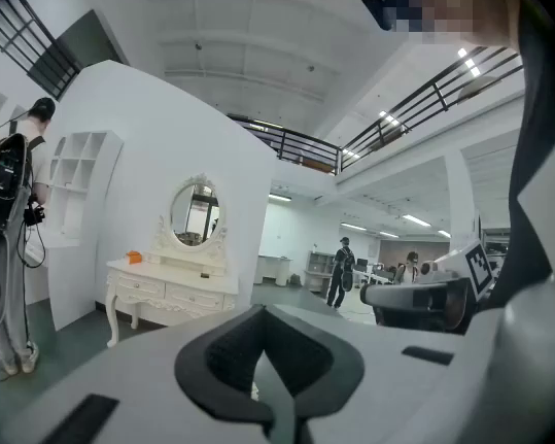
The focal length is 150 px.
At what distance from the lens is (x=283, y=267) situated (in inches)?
164.41

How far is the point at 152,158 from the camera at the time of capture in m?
1.22

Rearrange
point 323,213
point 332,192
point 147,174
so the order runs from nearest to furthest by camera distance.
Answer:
point 147,174 < point 332,192 < point 323,213

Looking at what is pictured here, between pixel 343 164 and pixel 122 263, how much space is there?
14.797 ft

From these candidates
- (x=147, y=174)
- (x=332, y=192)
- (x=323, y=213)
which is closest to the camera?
(x=147, y=174)

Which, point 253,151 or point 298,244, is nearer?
point 253,151

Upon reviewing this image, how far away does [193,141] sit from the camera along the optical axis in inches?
52.79

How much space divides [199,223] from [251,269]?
66.6cm

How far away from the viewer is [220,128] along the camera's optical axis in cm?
143.8

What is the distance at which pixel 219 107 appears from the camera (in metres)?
5.11

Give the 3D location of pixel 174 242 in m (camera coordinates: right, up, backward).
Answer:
(-0.914, -0.176, -1.206)

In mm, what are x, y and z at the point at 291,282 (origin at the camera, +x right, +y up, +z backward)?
(455, -1842, -4512)

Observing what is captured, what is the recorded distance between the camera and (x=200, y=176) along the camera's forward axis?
1299 mm

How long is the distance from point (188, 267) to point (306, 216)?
4111 millimetres

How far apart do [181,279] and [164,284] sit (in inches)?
4.88

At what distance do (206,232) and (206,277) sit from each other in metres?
0.46

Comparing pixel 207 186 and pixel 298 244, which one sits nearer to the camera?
pixel 207 186

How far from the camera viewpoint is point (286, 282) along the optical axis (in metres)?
4.22

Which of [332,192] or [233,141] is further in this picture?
[332,192]

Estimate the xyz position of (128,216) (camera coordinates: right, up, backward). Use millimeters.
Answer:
(-1410, 72, -1107)

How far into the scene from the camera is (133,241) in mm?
1098

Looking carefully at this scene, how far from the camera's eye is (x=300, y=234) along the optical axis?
186.69 inches

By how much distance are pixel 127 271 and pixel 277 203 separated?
413.4 centimetres
